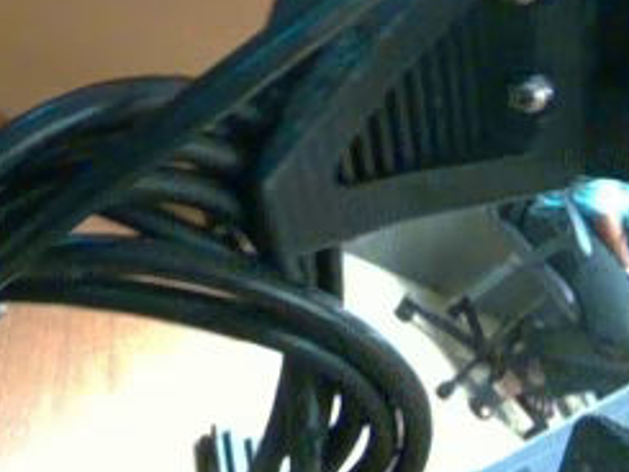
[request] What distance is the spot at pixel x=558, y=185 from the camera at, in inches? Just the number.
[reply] 6.7
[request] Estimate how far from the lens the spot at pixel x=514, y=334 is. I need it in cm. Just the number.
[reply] 311.0
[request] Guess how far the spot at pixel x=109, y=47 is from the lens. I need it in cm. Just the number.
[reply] 83.5
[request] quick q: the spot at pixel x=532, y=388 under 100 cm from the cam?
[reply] No
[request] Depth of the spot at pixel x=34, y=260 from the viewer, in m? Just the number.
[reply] 0.111
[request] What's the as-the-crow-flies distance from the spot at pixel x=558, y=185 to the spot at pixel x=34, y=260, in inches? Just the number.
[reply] 4.1
